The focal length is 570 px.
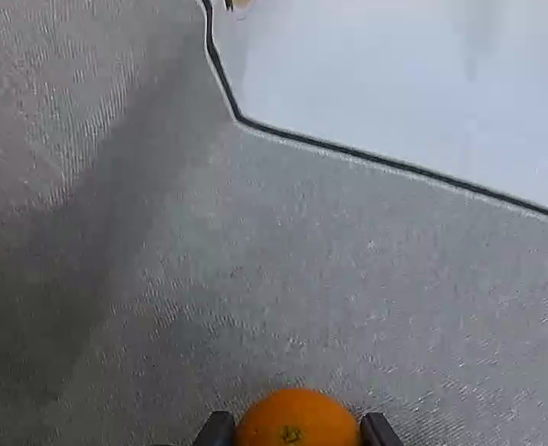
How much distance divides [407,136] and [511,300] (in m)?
0.089

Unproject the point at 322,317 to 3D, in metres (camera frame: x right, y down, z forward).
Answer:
(0.017, 0.034, 0.200)

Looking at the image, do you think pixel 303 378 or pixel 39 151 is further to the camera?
pixel 303 378

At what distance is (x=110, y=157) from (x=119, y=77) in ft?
0.080

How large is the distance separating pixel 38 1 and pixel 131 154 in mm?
59

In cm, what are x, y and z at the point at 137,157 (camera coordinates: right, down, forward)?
(-4.5, -2.2, 18.2)

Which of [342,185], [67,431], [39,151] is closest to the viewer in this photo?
[39,151]

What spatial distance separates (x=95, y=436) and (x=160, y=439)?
23 mm

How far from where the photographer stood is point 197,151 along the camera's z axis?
22.5 centimetres

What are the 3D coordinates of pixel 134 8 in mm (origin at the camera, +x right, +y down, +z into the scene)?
(-44, -67, 165)

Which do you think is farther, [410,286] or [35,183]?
[410,286]

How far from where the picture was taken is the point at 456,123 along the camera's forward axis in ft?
0.836

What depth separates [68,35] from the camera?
0.144m

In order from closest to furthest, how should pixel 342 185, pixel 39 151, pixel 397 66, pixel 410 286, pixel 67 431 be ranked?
pixel 39 151 → pixel 67 431 → pixel 410 286 → pixel 342 185 → pixel 397 66

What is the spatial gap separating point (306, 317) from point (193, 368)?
0.044 meters

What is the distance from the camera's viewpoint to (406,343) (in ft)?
0.633

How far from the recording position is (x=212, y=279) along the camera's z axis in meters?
0.209

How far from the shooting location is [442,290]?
0.205 metres

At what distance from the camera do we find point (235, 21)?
0.231m

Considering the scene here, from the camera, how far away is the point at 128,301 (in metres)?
0.199

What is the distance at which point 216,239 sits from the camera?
21.9 centimetres

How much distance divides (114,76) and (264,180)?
0.090 meters
